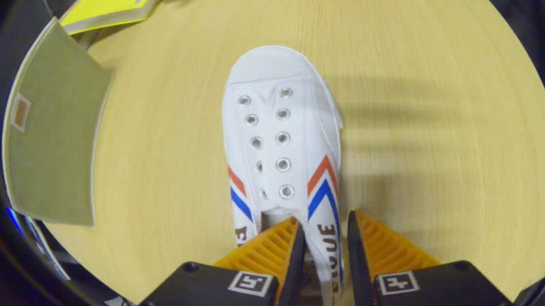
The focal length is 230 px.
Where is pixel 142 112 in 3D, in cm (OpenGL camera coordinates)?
(-17.2, 5.0, -25.5)

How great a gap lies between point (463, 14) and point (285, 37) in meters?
0.253

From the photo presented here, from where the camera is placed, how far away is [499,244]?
11.3cm

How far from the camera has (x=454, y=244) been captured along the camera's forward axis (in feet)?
0.435

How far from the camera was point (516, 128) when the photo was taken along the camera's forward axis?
0.127m

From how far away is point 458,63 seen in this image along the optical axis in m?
0.161

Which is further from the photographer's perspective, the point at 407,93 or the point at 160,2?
the point at 160,2

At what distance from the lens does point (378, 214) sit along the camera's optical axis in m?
0.161

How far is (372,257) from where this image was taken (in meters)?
0.095

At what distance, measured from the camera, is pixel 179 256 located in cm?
18.8

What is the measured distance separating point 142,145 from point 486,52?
428mm

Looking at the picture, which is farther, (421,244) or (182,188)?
(182,188)

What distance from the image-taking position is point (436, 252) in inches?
5.40

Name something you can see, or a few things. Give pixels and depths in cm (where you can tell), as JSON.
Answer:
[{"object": "white canvas shoe", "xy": [279, 131]}, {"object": "yellow book", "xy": [110, 4]}, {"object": "wooden table", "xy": [437, 74], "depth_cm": 16.6}]

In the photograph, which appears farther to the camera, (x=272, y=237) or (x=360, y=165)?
(x=360, y=165)

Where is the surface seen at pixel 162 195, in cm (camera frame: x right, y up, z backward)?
(-11.6, -5.3, -21.3)

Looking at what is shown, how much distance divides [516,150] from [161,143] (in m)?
0.371
